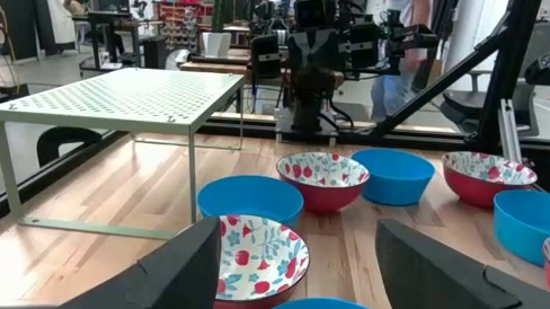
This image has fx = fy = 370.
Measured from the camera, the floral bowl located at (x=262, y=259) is 0.342 m away.
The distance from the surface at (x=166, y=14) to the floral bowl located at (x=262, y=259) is 3.434 m.
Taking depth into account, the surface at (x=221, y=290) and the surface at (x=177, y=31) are 3.322 m apart.
